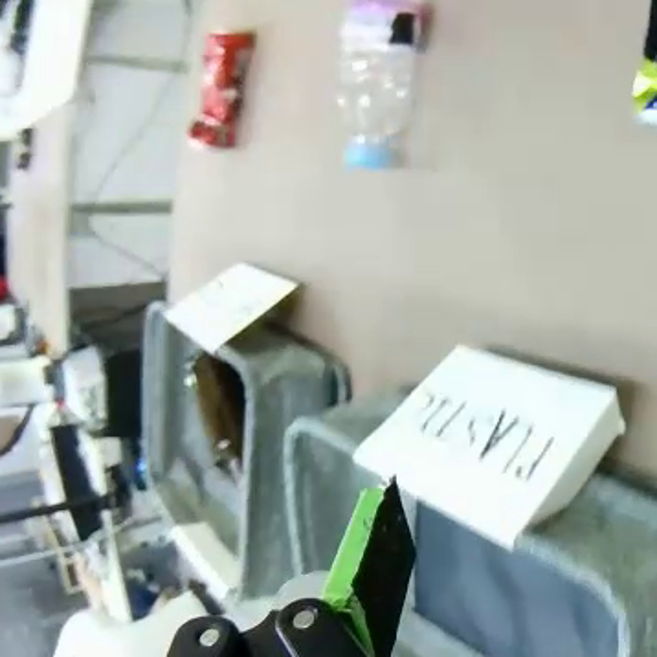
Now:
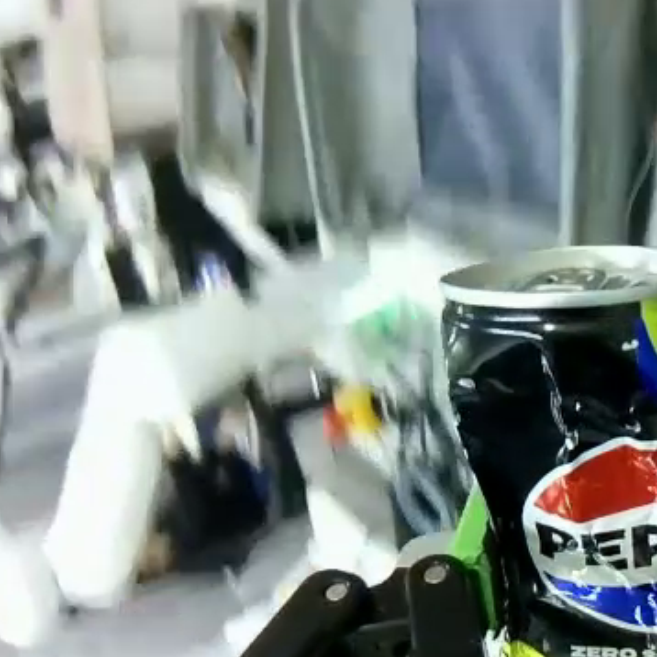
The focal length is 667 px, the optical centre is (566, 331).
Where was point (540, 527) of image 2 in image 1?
moved
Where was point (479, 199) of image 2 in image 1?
[477, 640]
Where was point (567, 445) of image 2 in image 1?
moved
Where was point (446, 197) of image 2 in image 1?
[440, 623]
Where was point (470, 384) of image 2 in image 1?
moved
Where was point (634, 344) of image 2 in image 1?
moved
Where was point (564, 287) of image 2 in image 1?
moved
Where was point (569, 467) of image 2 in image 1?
moved
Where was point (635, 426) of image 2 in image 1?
moved
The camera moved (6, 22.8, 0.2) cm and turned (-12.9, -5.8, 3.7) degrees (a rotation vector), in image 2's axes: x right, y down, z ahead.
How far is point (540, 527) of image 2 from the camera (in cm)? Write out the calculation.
In image 1: it moved, so can't triangulate
Estimated depth ~ 11.9 cm
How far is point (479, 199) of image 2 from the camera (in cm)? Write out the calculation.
In image 1: (477, 640)
Lens distortion: too large to triangulate
Estimated depth ~ 50.6 cm
